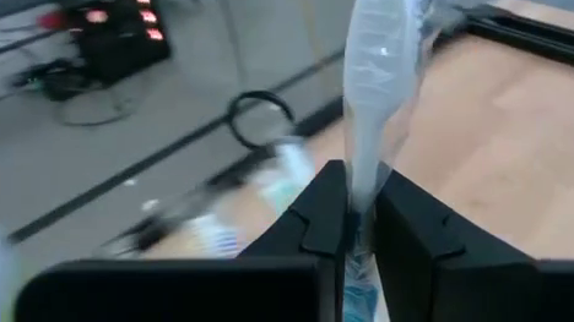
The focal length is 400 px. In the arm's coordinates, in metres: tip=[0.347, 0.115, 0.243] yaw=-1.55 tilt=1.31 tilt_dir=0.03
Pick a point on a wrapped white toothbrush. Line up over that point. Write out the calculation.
Wrapped white toothbrush: pixel (375, 27)
Spot straight below the gripper: (355, 174)
Offset right in the image ≈ 0.004 m
Offset up in the image ≈ -0.002 m
Image right, in the arm's axes = (cos(yaw), sin(yaw)) = (cos(-1.55), sin(-1.55)) = (0.021, -1.000)
Image up, in the arm's axes = (-sin(yaw), cos(yaw)) = (1.000, 0.021)
Move = offset right × image right + offset up × image up = 0.004 × (0.021, -1.000) + (-0.002) × (1.000, 0.021) = (-0.002, -0.004) m
New position = tip + move = (0.347, 0.115) + (-0.002, -0.004) = (0.345, 0.111) m
Length of the move = √((-0.002)² + (-0.004)²) = 0.004 m
Already lined up (within 0.02 m)? 0.004 < 0.02, so yes
